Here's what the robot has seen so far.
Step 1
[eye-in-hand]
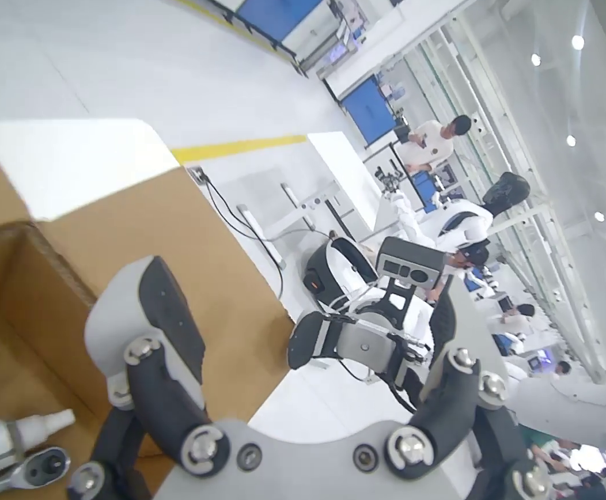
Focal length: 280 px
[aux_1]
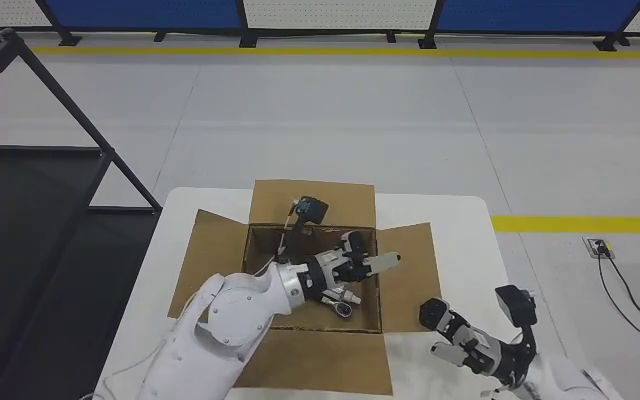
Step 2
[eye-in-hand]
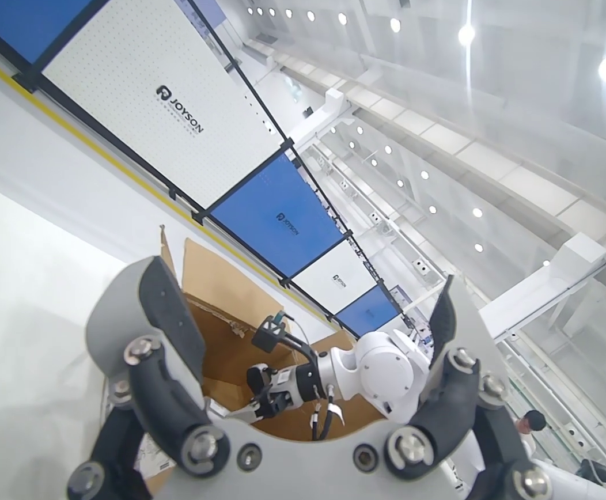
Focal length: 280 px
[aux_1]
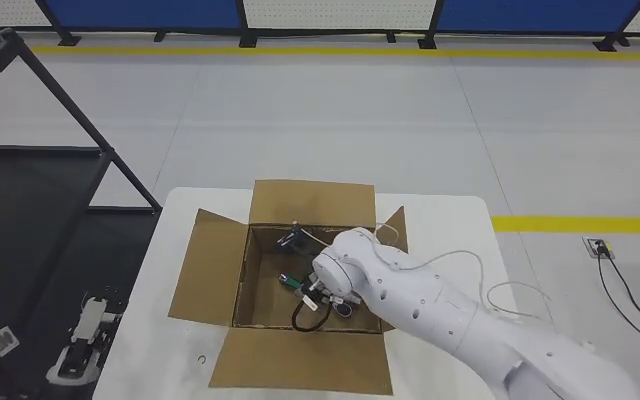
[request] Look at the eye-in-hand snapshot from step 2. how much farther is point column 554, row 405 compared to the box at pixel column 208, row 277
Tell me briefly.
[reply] Roughly 670.5 cm farther from the camera.
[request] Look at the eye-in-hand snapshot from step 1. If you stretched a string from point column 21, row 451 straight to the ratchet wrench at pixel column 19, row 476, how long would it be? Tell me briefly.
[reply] Roughly 2.0 cm.
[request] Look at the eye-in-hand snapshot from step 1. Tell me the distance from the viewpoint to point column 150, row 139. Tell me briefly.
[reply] 53.0 cm or so.
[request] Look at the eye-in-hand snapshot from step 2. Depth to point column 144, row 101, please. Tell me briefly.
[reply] The depth is 199.8 cm.
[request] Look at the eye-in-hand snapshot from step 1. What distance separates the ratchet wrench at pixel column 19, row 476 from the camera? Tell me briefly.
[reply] Its depth is about 19.4 cm.
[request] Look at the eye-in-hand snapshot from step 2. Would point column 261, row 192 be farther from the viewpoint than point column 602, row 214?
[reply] Nope.
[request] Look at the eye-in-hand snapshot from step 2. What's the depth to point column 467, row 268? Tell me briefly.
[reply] That's 881.2 cm.
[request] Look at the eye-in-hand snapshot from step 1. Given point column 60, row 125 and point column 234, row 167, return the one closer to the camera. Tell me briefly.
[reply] Pretty sure it's point column 60, row 125.
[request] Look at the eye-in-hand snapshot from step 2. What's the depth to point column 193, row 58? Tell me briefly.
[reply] Somewhere near 194.4 cm.
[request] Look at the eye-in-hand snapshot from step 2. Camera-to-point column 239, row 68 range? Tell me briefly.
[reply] Estimated at 213.9 cm.
